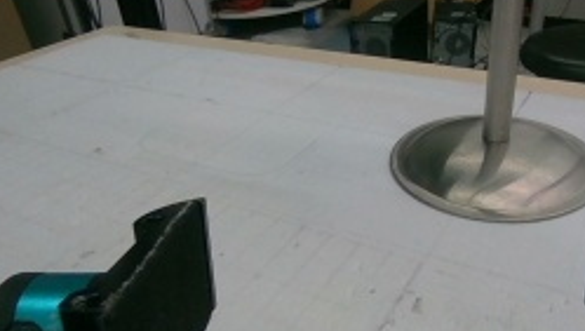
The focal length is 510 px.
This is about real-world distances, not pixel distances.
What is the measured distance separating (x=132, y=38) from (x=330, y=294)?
590mm

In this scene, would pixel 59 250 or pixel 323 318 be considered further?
pixel 59 250

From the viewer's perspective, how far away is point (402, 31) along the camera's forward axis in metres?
1.777

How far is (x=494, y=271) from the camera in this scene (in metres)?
0.261

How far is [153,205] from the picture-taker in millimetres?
359

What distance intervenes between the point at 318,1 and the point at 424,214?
9.700 ft

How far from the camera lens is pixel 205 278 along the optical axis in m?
0.099

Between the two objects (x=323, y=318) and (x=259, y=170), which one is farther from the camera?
(x=259, y=170)

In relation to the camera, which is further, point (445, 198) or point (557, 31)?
point (557, 31)

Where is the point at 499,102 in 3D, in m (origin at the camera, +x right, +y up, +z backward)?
(0.137, 0.042, -0.330)

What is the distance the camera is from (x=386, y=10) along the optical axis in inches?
72.89

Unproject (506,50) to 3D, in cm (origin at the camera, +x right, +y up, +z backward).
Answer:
(13.4, 7.2, -31.4)

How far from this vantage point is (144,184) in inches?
15.22

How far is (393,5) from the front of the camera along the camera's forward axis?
1.906 meters

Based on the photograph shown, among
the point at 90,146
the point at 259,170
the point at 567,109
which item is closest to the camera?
the point at 259,170

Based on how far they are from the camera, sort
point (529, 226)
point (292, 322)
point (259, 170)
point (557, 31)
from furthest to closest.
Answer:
point (557, 31) → point (259, 170) → point (529, 226) → point (292, 322)

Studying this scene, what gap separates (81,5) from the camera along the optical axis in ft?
4.826

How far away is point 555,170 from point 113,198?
1.000ft

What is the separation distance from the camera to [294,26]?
10.061 feet

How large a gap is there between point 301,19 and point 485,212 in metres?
2.947

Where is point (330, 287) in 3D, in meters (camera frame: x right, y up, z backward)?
(0.020, -0.065, -0.267)

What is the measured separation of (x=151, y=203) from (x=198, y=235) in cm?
27.7

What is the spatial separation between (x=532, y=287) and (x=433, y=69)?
0.324 metres
